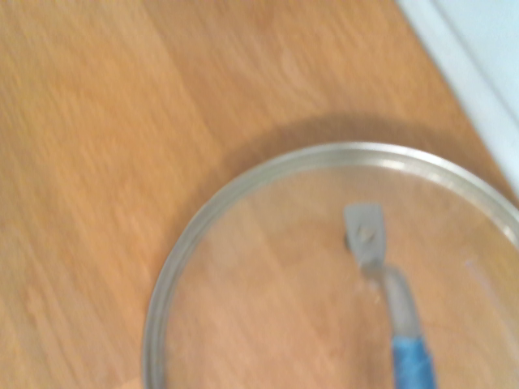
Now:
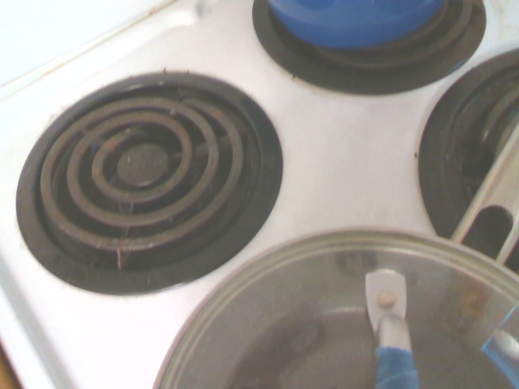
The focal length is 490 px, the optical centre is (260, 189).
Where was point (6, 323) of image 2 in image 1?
out of view
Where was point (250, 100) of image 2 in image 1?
out of view
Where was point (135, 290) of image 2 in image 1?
out of view
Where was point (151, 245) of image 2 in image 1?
out of view
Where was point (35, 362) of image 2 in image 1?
[445, 21]
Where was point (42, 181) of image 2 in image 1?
out of view
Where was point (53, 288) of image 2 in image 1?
out of view
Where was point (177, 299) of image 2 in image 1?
out of view
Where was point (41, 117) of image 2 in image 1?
out of view
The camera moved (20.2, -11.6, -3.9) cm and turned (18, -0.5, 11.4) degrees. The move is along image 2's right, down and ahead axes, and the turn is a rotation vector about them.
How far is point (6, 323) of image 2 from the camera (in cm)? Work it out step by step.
Match in image 1: out of view, so can't triangulate
Depth ≈ 29.0 cm
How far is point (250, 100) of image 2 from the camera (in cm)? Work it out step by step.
Match in image 1: out of view, so can't triangulate
Depth ≈ 35.9 cm
